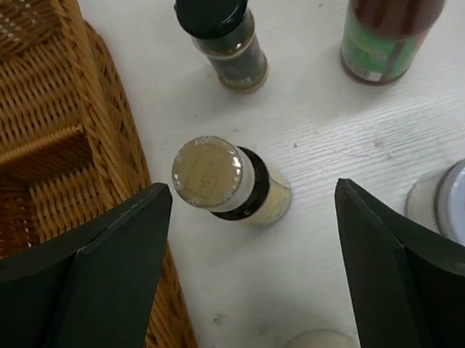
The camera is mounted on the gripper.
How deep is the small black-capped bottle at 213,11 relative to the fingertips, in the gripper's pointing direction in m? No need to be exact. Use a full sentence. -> Ignoring sideways offset, the small black-capped bottle at 213,11 is ahead of the fingertips along the gripper's pointing direction by 0.11 metres.
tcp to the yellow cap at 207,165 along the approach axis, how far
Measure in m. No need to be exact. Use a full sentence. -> Looking down the gripper's axis, the fingertips are behind the yellow cap at 207,165 by 0.01 metres.
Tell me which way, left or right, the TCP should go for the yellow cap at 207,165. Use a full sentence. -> Relative to the end effector, the yellow cap at 207,165 falls on the left.
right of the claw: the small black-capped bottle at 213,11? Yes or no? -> no
